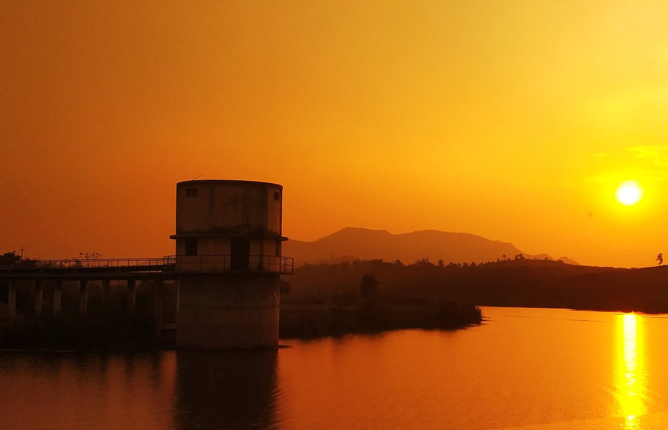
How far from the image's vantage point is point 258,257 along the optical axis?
43383 millimetres

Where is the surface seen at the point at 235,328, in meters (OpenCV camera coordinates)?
(-5.28, 6.11, 44.65)

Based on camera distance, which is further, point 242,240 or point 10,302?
point 10,302

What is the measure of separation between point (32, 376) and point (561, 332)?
41.9 m

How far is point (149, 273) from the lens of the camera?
49.0 metres

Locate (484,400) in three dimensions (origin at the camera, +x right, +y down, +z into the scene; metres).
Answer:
(5.39, 6.66, 28.78)

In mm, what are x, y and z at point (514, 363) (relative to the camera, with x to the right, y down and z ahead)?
(9302, 7701, 41499)

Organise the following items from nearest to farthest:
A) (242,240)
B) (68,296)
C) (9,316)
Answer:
(242,240), (9,316), (68,296)

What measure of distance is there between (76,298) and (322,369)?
1131 inches

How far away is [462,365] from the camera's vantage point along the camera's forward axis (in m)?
41.2

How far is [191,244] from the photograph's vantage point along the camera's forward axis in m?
44.2

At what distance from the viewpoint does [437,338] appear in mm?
60388

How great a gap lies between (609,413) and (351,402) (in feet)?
29.2

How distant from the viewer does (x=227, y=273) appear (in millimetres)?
43292

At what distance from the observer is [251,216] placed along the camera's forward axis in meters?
43.5

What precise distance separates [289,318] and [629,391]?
3378 cm

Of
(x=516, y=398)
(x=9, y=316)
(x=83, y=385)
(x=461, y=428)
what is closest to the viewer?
(x=461, y=428)

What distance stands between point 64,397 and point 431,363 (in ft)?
61.6

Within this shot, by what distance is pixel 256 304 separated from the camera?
148 feet

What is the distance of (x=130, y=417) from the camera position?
85.3 ft

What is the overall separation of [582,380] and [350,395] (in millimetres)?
10776

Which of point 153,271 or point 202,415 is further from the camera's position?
point 153,271

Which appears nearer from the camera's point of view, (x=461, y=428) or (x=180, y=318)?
(x=461, y=428)
